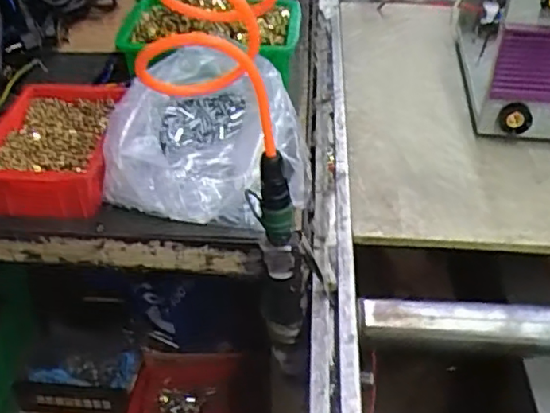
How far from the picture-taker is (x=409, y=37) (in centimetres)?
106.0

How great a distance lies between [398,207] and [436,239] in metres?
0.07

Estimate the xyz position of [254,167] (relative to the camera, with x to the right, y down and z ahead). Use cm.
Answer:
(-2.1, -4.0, 64.5)

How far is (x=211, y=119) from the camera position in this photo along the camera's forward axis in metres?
0.78

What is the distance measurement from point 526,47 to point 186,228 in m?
0.43

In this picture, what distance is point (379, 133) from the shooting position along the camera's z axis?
31.57 inches

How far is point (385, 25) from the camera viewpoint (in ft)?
3.59

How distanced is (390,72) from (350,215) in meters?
0.35

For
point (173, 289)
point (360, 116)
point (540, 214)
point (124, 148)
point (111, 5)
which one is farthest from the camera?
point (111, 5)

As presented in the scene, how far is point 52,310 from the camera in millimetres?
963

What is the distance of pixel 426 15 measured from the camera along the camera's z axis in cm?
113.3

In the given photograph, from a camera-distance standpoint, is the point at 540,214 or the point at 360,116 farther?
the point at 360,116

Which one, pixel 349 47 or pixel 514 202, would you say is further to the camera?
pixel 349 47

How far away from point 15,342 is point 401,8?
867mm

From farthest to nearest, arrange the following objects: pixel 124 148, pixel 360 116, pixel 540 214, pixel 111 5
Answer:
pixel 111 5, pixel 360 116, pixel 540 214, pixel 124 148

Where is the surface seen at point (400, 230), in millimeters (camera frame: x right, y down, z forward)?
(133, 25, 666)

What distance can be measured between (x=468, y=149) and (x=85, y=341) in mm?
622

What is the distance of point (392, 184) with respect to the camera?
0.73 m

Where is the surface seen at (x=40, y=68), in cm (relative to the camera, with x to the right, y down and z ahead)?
(-31.7, -18.7, 84.0)

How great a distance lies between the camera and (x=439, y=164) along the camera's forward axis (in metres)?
0.76

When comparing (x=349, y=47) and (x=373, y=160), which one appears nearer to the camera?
(x=373, y=160)

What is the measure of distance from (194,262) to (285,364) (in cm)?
14.0

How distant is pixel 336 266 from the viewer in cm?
63.3
